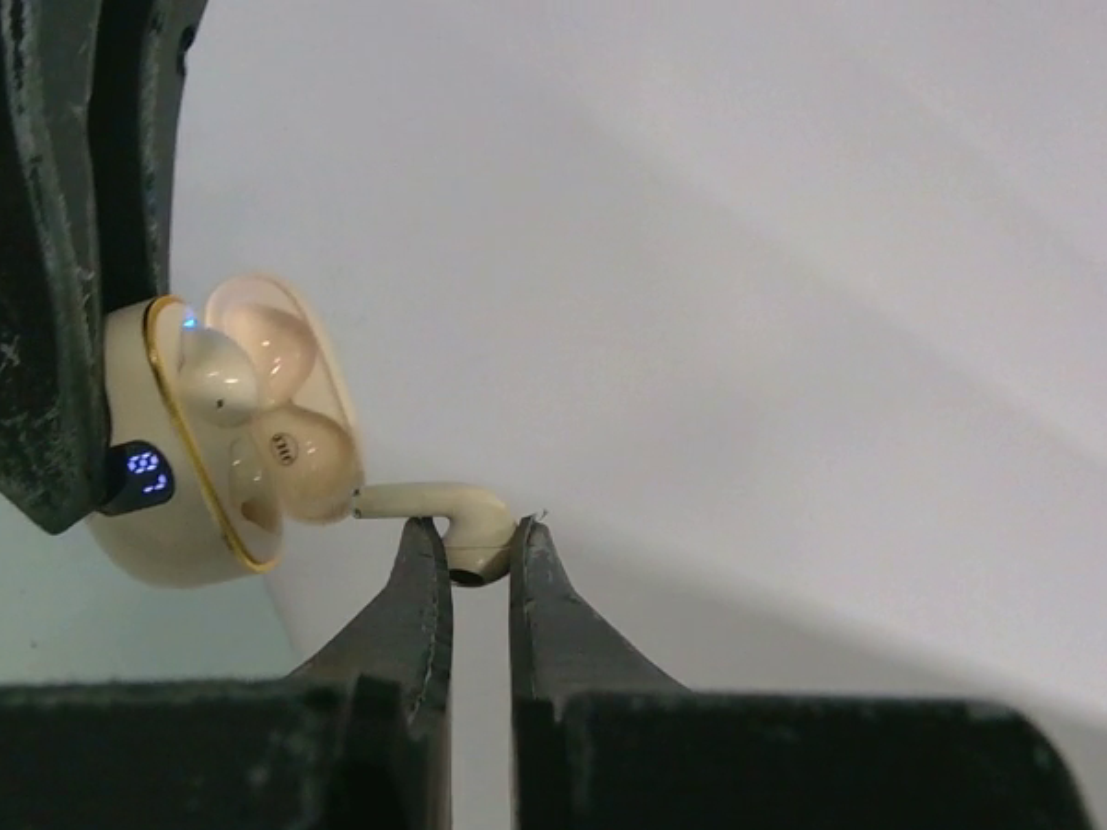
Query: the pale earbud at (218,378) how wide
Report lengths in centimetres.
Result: 1.4 cm
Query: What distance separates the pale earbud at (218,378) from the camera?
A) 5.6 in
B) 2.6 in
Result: A
